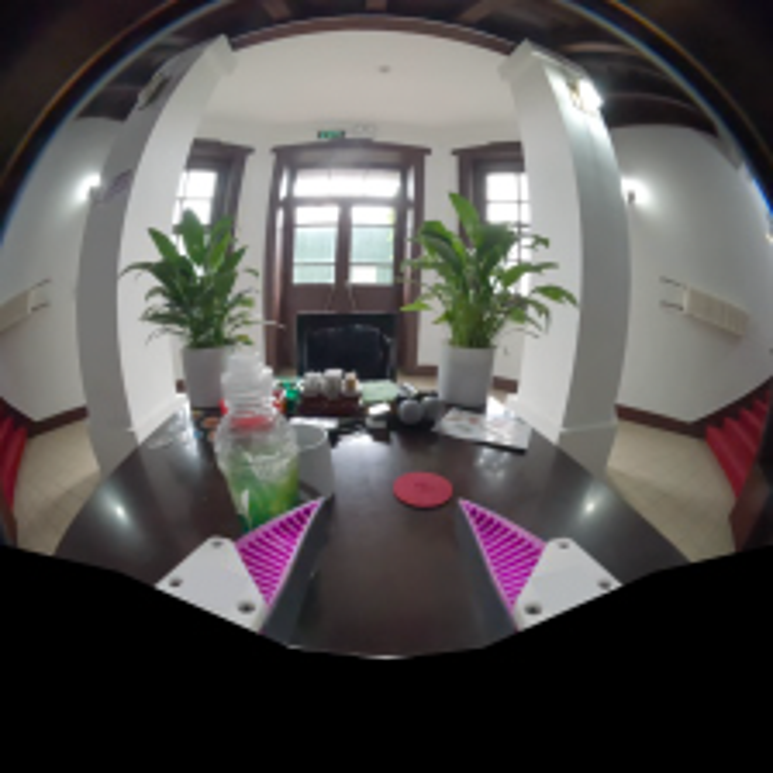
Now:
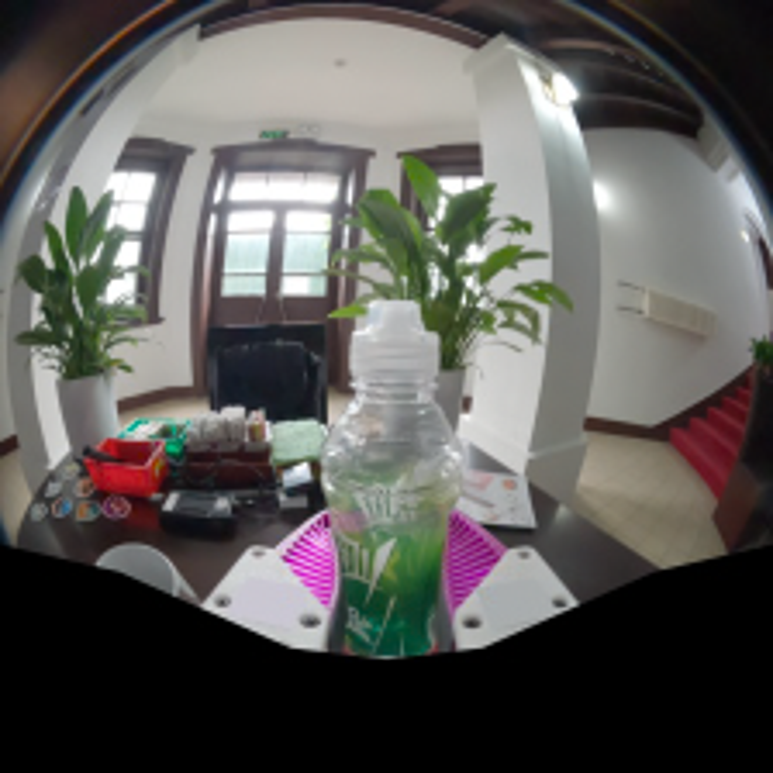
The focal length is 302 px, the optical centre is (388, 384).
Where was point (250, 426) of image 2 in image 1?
[346, 381]
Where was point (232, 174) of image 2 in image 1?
[295, 171]
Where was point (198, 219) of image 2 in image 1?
[266, 213]
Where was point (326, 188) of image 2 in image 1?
[387, 183]
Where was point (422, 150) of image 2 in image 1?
[475, 146]
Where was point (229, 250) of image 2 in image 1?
[297, 241]
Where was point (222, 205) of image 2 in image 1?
[288, 200]
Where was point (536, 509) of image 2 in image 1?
[531, 440]
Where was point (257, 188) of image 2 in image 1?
[320, 183]
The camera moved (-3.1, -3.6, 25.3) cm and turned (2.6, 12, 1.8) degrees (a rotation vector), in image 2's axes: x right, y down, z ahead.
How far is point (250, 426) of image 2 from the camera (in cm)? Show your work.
Same point in image 1: (346, 381)
Lens distortion: too large to triangulate
Depth by eye: about 43.5 cm
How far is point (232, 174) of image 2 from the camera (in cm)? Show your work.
Same point in image 1: (295, 171)
Lens distortion: too large to triangulate
Depth by eye: about 259.4 cm
